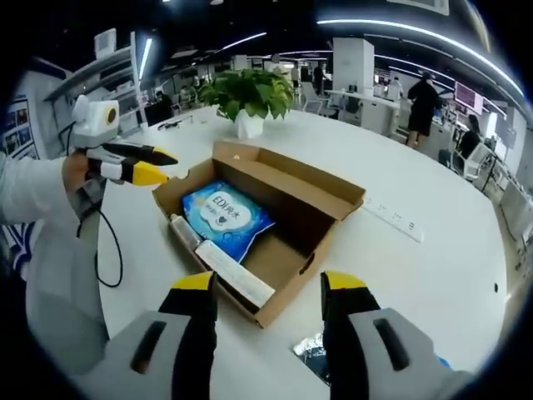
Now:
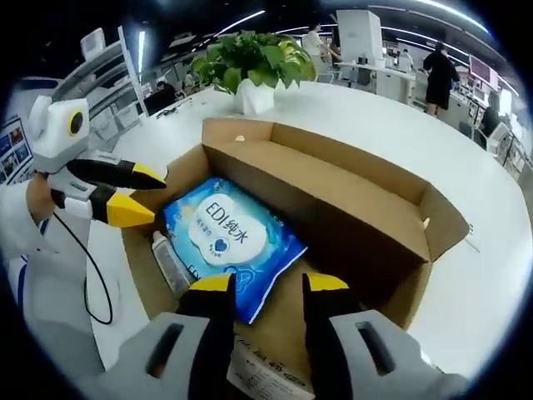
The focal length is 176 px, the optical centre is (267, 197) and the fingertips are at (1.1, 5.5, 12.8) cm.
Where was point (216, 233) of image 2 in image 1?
[219, 213]
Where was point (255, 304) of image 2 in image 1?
[241, 252]
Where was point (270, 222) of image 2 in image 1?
[253, 208]
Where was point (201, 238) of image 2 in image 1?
[209, 216]
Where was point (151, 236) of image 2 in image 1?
[169, 216]
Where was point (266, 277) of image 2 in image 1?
[249, 237]
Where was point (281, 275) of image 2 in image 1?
[258, 236]
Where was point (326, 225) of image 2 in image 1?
[284, 206]
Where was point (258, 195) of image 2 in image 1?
[246, 192]
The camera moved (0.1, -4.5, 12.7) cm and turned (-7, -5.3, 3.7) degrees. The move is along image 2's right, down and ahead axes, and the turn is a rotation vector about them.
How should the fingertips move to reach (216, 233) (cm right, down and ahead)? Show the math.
Match in image 1: (219, 213)
Lens distortion: small
Corrected for the turn = (219, 213) rotated by (7, 5.3, -3.7) degrees = (237, 194)
Parallax in y = 194 - 233 = -39 px
Pixels from centre = 194 - 197 = -3 px
Depth = (focal length × move down - pixels from centre × move ahead) / parallax = (176 × (-4.5) - (-3) × 12.7) / (-39) = (-792 - (-38.1)) / (-39) = -753.9 / (-39) = 19.3 cm
Right of the camera ≈ -5.9 cm
Down from the camera ≈ 4.2 cm
From the fingertips = (right, down, depth) - fingertips = (-5.9, 4.2, 19.3) - (1.1, 5.5, 12.8) = (-7.0, -1.3, 6.5) cm
Between the fingers? no
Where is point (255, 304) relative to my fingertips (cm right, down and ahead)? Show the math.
Match in image 1: (241, 252)
Lens distortion: too large to triangulate
Depth ≈ 13.8 cm
Right of the camera ≈ -1.1 cm
Down from the camera ≈ 9.7 cm
From the fingertips = (right, down, depth) - fingertips = (-1.1, 9.7, 13.8) - (1.1, 5.5, 12.8) = (-2.2, 4.2, 1.0) cm
Between the fingers? no
